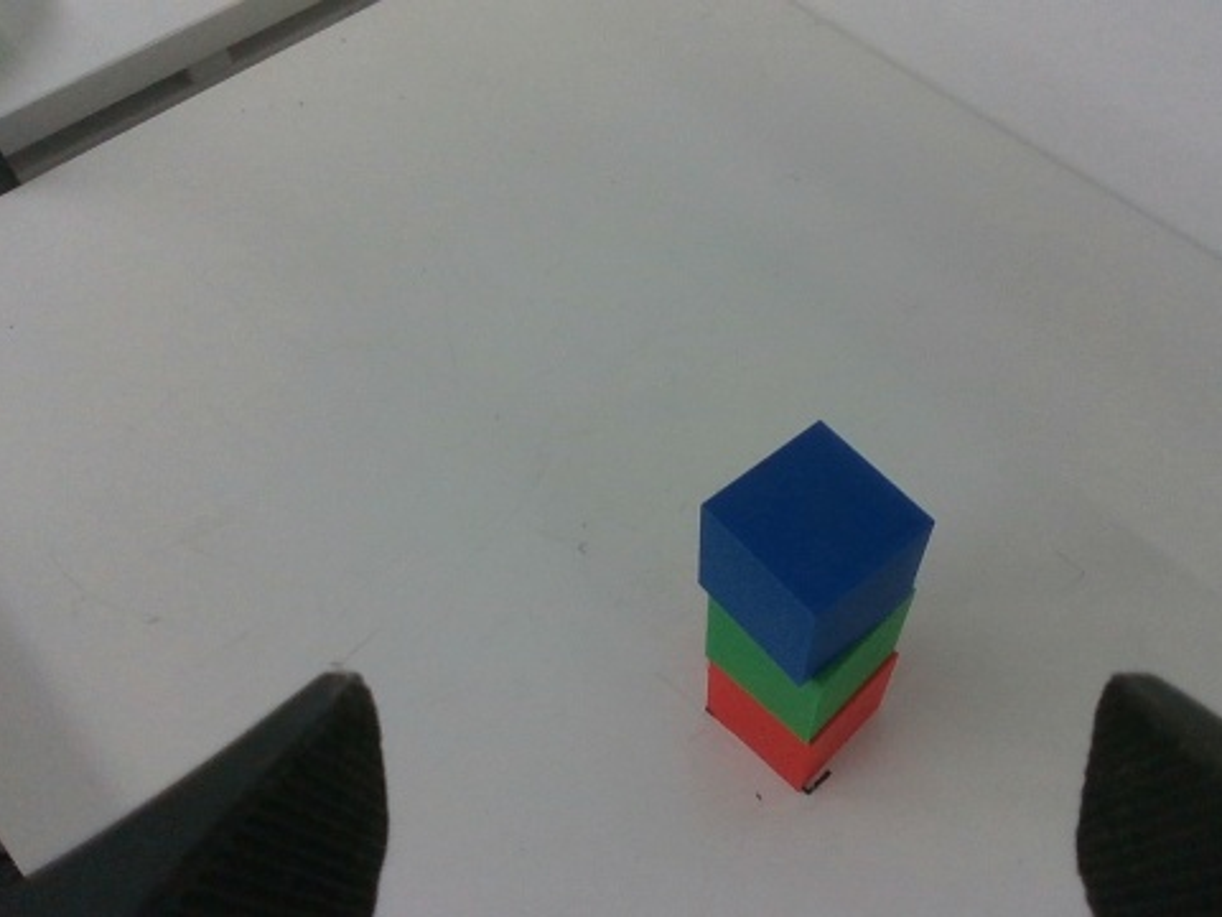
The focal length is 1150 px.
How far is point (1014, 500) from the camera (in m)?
0.52
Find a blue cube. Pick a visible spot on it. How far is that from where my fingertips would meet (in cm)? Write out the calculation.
Where the fingertips would meet: pixel (736, 763), depth ≈ 11.9 cm
Blue cube: pixel (815, 533), depth ≈ 33.8 cm
Forward = object depth - fingertip depth = 33.8 - 11.9 = 21.9 cm
Right of the fingertips ≈ 3.5 cm
Down from the fingertips ≈ -0.9 cm
Distance = √(forward² + right² + down²) = √(21.9² + 3.5² + (-0.9)²) = 22.2 cm
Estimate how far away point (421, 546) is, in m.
0.51
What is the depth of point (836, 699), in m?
0.39
